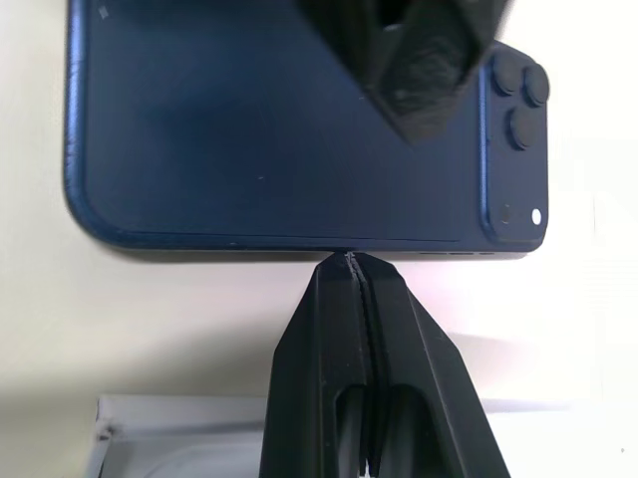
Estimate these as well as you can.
Along the camera's viewing axis, pixel x=110, y=248 is 92mm out.
Taking depth into account, pixel x=110, y=129 and pixel x=241, y=200 are 31mm apart.
The picture puts pixel x=110, y=129 at a depth of 83mm.
In this image, the depth of pixel x=444, y=361 is roughly 63mm.
The real-world distance between pixel x=90, y=99 and pixel x=45, y=127 is approximately 14mm.
Relative to the camera, pixel x=241, y=200 sits at a depth of 93mm.
